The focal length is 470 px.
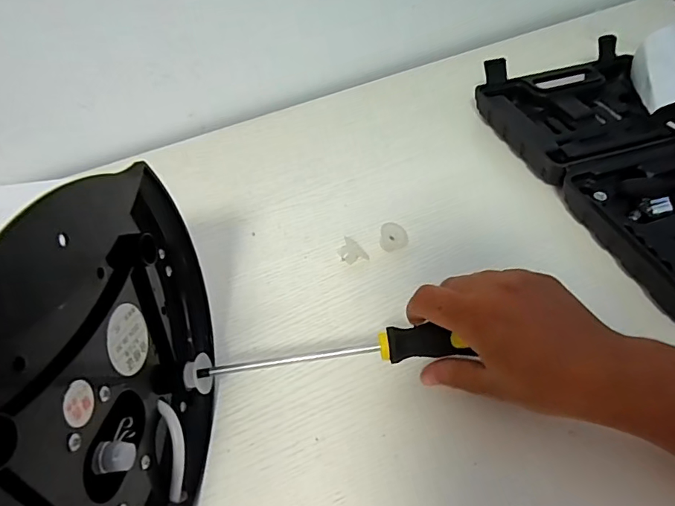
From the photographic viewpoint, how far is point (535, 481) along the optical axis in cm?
26.4

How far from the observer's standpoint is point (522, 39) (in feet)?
2.334

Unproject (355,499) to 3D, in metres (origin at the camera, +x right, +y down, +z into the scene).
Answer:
(0.011, 0.144, 0.271)

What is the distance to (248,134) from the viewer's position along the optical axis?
57.0 centimetres

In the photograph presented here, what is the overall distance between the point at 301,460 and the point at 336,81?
83.9 cm

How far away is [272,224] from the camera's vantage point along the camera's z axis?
447 millimetres

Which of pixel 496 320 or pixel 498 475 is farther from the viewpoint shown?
pixel 498 475

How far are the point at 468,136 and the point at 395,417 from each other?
33.2 cm

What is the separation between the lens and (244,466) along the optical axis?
294mm

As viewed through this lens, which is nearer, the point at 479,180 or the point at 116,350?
the point at 116,350

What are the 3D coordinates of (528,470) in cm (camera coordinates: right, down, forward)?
(11.3, 13.0, 26.8)

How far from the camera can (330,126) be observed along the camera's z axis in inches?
21.91

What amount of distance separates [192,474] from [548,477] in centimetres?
21.4

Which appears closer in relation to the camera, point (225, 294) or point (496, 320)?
point (496, 320)

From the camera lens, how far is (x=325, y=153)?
0.519m

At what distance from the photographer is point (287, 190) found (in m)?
0.480

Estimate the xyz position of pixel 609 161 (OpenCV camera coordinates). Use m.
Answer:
(0.248, -0.083, 0.410)

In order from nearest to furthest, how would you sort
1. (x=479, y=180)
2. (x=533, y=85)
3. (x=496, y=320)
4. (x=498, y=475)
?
(x=496, y=320), (x=498, y=475), (x=479, y=180), (x=533, y=85)

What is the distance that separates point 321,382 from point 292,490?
7.0cm

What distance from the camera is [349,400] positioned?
0.312m

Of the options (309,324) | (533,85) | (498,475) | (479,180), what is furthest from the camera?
(533,85)

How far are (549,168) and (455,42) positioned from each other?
613 mm

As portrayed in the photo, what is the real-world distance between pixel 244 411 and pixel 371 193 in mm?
235
